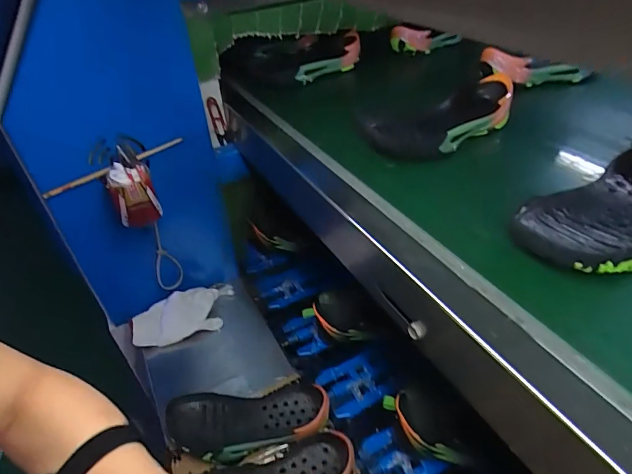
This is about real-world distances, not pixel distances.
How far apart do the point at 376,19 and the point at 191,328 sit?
0.687 metres

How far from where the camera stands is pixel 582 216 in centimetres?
41.1

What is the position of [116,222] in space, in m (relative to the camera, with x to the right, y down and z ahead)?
(-0.353, -0.025, 0.705)

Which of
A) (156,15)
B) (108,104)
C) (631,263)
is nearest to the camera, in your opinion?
(631,263)

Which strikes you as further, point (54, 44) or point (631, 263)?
point (54, 44)

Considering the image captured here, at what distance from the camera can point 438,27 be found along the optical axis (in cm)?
82.0

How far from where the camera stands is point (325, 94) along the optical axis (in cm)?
91.9

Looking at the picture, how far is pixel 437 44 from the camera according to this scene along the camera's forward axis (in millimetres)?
870

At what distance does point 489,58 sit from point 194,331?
2.374 ft

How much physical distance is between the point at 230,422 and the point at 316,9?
0.710 metres

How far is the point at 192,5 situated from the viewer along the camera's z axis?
613 millimetres

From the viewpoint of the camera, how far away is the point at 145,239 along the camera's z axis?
2.414 ft

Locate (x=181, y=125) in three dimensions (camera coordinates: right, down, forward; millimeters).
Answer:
(-268, -220, 797)

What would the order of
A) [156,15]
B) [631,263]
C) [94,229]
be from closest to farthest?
[631,263] < [156,15] < [94,229]

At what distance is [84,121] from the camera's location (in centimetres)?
89.2

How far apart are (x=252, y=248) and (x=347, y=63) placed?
477mm

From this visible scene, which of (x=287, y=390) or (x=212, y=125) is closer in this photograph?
(x=287, y=390)

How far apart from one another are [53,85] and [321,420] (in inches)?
33.59

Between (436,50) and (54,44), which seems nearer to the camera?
(54,44)

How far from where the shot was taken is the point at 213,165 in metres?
0.790

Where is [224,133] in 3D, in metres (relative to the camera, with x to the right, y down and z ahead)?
(-0.175, -0.195, 0.765)

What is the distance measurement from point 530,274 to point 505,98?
31.6 centimetres

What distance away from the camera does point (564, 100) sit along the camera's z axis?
0.681 metres
